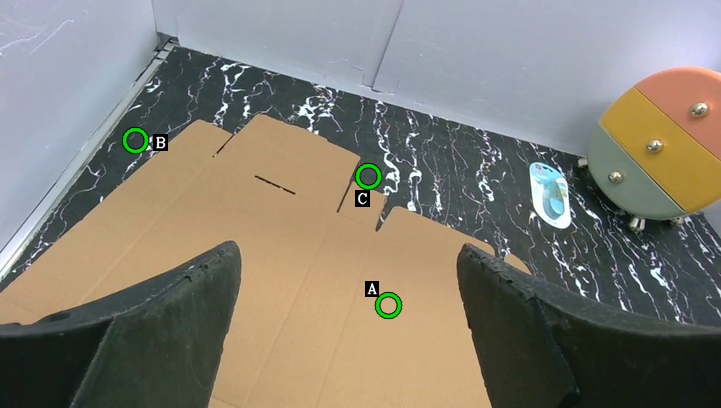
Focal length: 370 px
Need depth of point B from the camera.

around 48.0 centimeters

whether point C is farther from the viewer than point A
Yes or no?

yes

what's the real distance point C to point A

around 20.9 centimeters

